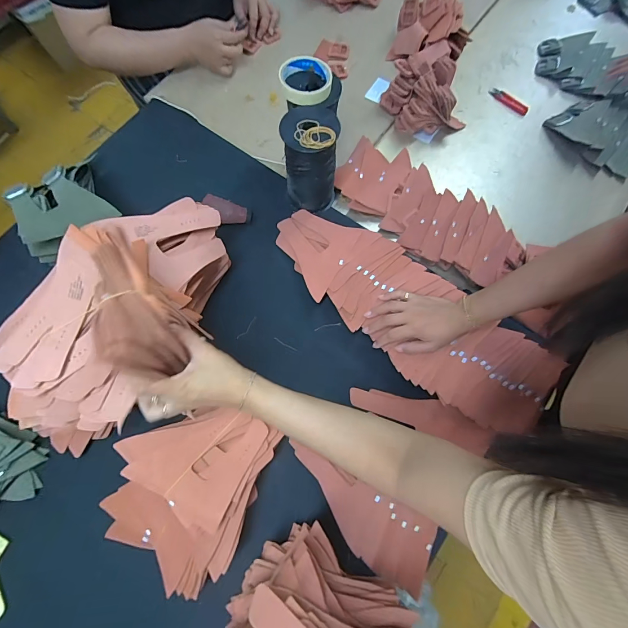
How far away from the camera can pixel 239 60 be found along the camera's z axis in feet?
2.589

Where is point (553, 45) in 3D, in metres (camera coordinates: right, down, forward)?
(0.591, -0.661, 0.806)

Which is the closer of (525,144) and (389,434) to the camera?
(389,434)

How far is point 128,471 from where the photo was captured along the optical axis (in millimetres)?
471

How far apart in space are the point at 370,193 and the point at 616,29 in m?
0.817

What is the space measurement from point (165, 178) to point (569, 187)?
2.876 ft

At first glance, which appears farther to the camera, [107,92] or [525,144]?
[107,92]

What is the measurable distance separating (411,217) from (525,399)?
39.1 cm

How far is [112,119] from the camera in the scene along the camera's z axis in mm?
1630

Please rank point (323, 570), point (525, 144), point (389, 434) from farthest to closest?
point (525, 144) > point (323, 570) > point (389, 434)

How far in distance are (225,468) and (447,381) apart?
36.5cm

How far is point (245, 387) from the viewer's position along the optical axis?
372 millimetres

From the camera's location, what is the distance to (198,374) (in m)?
0.356

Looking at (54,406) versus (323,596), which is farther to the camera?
(54,406)

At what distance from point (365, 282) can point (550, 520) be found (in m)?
0.423

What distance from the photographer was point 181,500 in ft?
1.481

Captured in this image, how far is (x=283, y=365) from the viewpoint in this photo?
575 mm

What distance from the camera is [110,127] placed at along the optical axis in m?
1.640

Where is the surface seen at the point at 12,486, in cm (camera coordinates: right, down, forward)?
(-48.1, 27.4, 52.1)

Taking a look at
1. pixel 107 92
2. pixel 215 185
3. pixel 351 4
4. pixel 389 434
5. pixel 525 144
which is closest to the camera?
pixel 389 434

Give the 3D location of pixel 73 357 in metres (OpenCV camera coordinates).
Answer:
(-0.305, 0.055, 0.414)

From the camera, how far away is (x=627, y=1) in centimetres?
84.0

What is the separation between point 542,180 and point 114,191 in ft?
3.043
